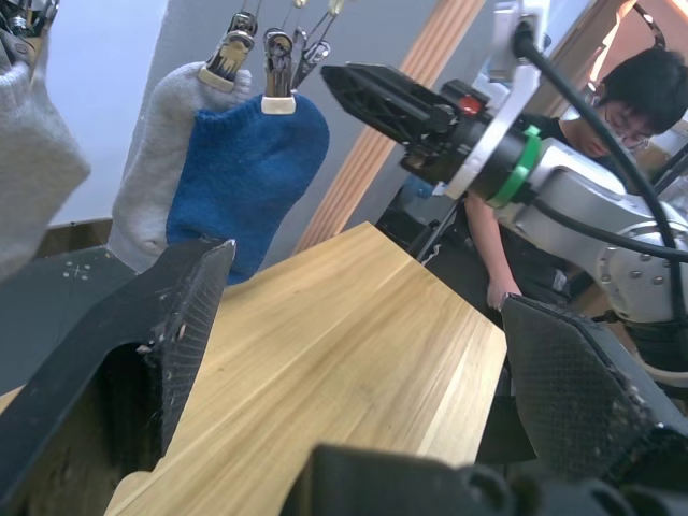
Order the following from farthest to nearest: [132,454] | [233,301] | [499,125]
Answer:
1. [233,301]
2. [499,125]
3. [132,454]

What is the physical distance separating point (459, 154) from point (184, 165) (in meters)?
0.174

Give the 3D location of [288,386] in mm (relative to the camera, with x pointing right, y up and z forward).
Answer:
(-46, -108, 360)

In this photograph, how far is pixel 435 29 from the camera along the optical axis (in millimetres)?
467

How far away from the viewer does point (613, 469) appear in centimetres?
6.2

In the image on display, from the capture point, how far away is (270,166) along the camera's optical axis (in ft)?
0.897

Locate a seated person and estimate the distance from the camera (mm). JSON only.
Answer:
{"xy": [634, 98], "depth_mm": 893}

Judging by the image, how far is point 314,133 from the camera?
26.2 centimetres

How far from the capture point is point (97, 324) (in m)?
0.061

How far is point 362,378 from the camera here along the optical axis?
394 millimetres

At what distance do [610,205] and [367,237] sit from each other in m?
0.422

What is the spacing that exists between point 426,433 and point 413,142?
250 millimetres

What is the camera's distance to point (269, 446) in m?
0.309

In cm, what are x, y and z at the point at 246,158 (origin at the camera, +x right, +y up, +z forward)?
(-6.1, 6.4, 27.0)

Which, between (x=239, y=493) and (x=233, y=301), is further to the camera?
(x=233, y=301)

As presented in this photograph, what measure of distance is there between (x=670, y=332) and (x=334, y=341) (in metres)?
0.270

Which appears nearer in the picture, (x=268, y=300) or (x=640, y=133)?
(x=268, y=300)

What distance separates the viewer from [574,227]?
239 mm
